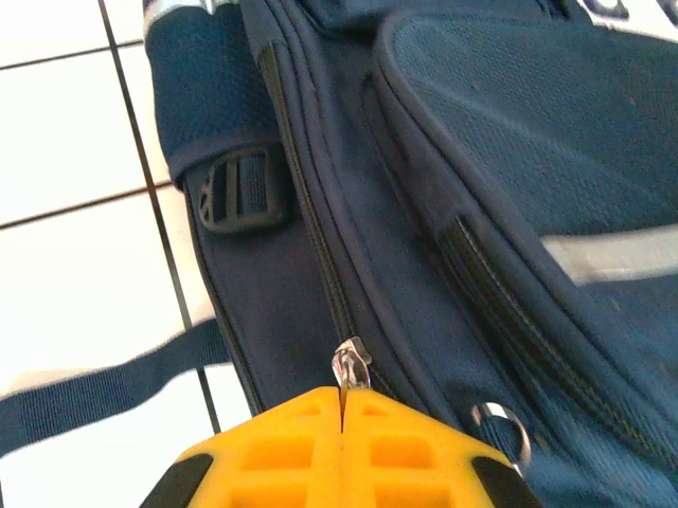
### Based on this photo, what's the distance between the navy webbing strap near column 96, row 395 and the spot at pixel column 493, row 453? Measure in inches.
7.8

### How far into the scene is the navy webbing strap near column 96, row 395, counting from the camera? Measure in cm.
20.1

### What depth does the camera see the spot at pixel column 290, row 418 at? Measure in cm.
7.6

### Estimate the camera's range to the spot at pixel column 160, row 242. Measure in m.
0.229

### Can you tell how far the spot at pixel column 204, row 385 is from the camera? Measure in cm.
21.3

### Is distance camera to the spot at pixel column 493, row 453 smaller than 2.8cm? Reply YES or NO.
NO

